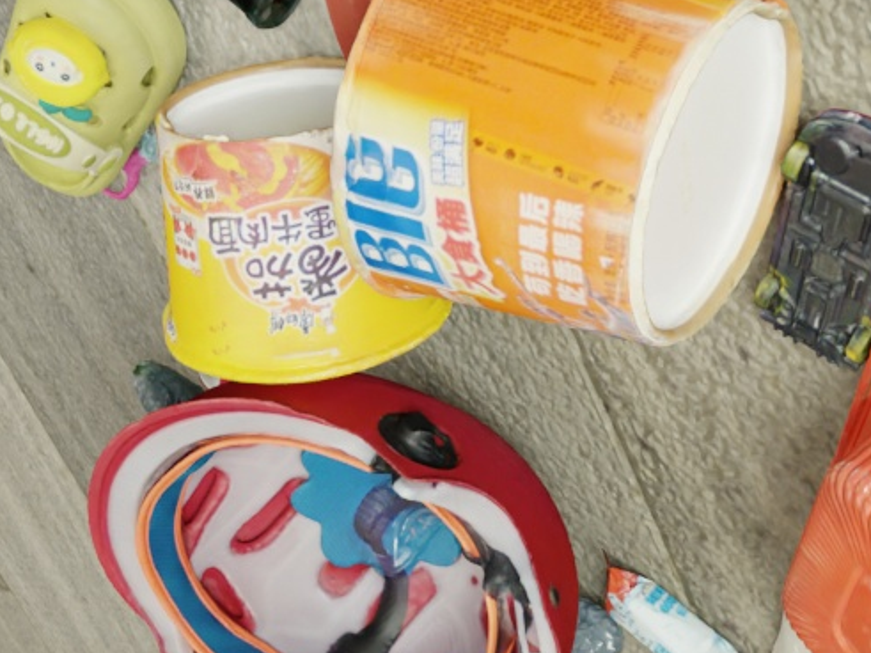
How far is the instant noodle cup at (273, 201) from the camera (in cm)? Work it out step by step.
Endpoints: (302, 58), (302, 382)
Actual span ≈ 14.8 cm
Apparent span = 382 − 58 = 324 px
Focal length ≈ 1630 px
Distance = focal length × actual span / apparent span = 1630 × 14.8 / 324 = 74.5 cm
